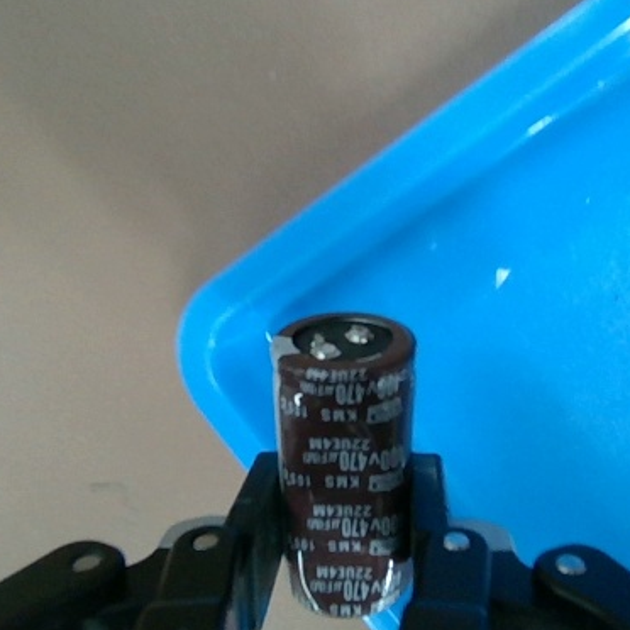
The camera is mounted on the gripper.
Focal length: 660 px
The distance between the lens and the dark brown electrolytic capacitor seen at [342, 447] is 12.8 centimeters.
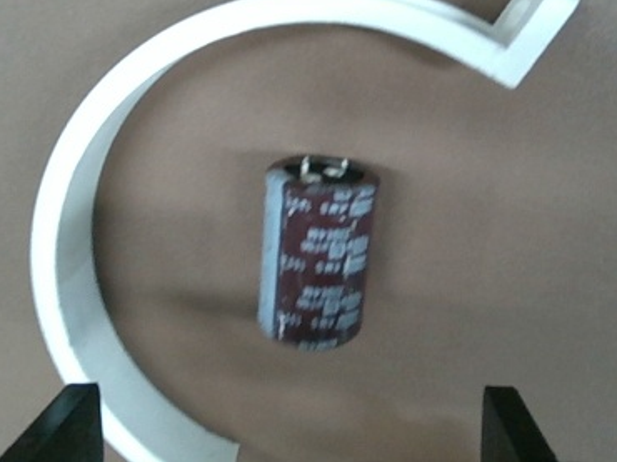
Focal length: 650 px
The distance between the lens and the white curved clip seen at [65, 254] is 17.9 centimeters.
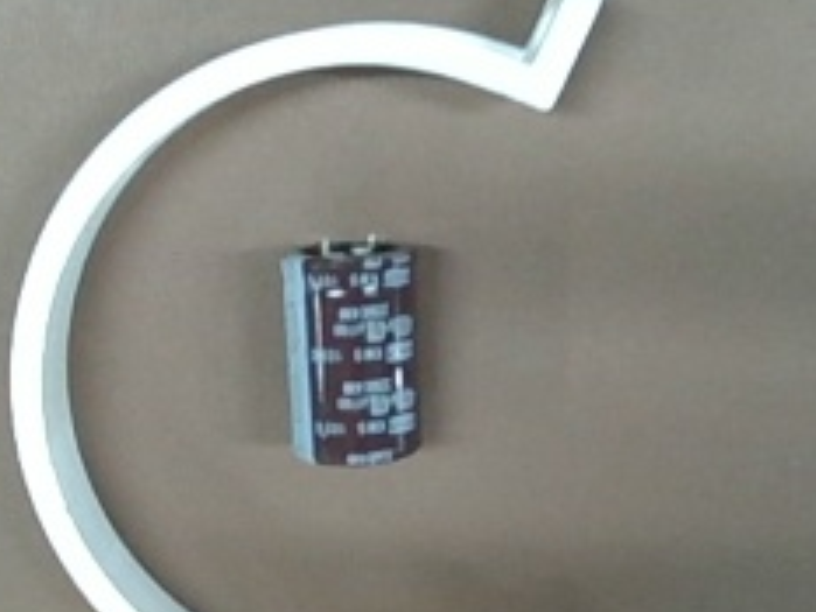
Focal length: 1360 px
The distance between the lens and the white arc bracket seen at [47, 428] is 30.6 centimeters.
